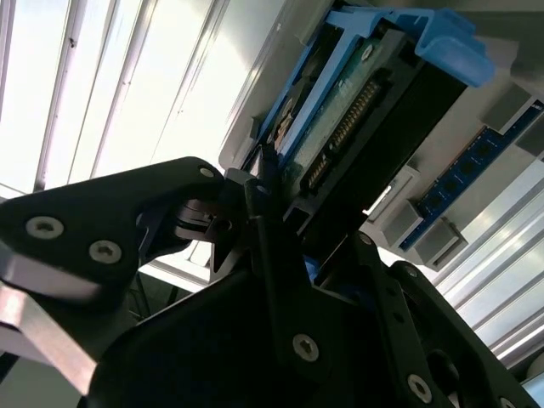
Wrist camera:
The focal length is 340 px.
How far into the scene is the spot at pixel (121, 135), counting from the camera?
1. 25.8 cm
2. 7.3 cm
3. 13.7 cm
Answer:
1
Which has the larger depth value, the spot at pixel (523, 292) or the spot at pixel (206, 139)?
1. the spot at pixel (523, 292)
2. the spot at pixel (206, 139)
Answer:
1
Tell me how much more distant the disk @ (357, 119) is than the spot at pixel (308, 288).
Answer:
2.1 cm
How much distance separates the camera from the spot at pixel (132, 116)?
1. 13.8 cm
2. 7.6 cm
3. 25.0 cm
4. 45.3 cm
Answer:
3
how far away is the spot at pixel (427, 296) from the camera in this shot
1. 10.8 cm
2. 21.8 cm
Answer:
1
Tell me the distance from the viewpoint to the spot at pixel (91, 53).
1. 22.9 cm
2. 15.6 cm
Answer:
1
